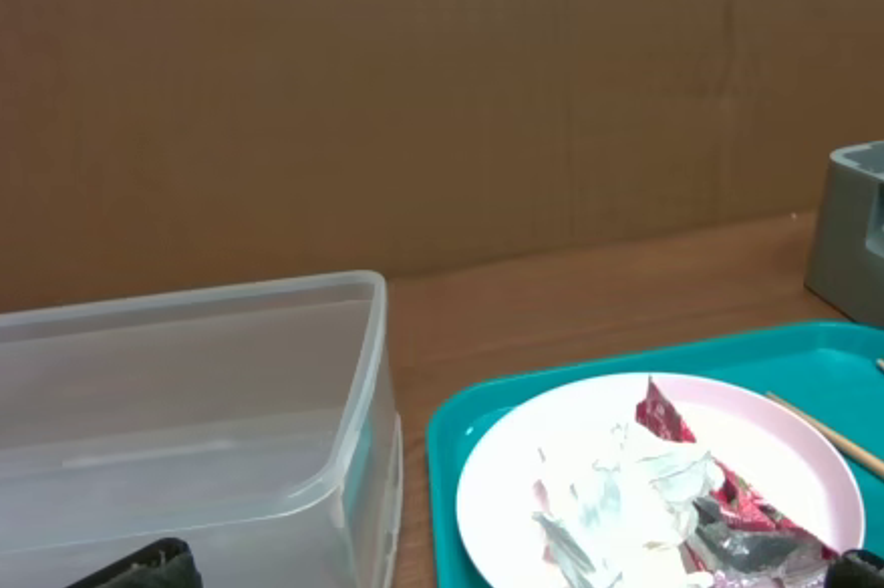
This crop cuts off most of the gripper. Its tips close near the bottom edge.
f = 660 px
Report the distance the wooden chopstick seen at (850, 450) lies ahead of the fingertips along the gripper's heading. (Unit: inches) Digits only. 8.4
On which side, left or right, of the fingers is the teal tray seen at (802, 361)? right
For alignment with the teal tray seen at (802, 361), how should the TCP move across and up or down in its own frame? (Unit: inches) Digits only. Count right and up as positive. 7.4, -4.9
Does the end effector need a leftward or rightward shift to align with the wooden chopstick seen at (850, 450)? right
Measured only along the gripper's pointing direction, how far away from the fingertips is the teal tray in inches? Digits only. 12.1
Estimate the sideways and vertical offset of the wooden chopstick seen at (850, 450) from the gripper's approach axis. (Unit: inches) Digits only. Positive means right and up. 7.0, -5.0
